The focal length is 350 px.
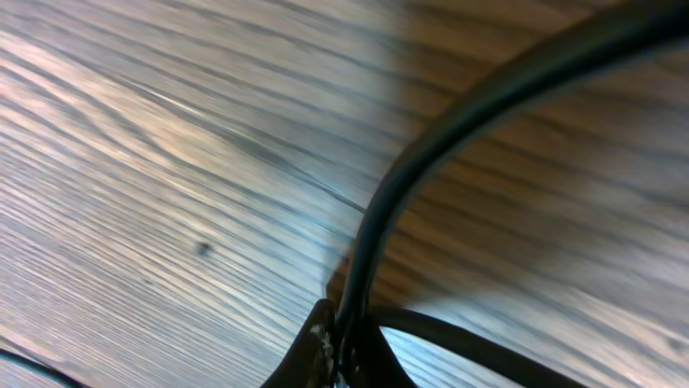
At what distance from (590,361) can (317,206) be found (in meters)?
0.073

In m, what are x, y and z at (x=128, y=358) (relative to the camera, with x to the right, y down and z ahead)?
(-0.095, 0.071, 0.152)

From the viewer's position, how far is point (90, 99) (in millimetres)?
86

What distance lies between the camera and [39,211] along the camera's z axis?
11.7 cm

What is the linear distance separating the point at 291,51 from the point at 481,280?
6.3 centimetres

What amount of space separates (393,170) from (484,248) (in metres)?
0.026

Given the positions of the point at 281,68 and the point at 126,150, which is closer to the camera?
the point at 281,68

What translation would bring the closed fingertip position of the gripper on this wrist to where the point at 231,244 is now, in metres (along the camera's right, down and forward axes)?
(-0.030, -0.020, 0.001)

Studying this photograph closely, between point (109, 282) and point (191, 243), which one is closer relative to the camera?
point (191, 243)

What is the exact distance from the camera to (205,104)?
0.254 feet

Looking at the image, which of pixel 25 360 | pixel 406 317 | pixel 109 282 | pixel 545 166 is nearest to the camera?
pixel 545 166

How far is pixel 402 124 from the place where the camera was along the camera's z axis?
67mm

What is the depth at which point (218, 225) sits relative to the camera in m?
0.095

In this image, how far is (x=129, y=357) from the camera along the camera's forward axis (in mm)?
151

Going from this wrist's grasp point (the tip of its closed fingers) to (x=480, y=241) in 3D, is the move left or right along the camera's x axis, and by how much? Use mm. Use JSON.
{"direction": "right", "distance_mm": 29}

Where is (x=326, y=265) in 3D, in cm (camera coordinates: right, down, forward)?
(-0.5, 1.8, 9.0)

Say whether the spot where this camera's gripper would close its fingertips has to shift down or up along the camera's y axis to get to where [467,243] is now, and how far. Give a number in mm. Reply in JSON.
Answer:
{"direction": "up", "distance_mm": 23}

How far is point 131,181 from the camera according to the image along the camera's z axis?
9.6cm

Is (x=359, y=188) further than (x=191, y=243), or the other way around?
(x=191, y=243)

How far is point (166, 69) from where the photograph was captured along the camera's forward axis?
0.076m

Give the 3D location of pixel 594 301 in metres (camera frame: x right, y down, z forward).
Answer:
(0.052, 0.022, 0.072)

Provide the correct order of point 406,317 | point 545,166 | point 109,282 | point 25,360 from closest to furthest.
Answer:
point 545,166 < point 406,317 < point 109,282 < point 25,360

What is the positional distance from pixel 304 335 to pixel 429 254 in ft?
0.106

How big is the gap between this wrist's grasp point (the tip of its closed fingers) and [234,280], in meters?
0.034

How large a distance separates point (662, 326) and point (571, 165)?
1.63 inches

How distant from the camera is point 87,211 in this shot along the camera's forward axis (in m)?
0.109
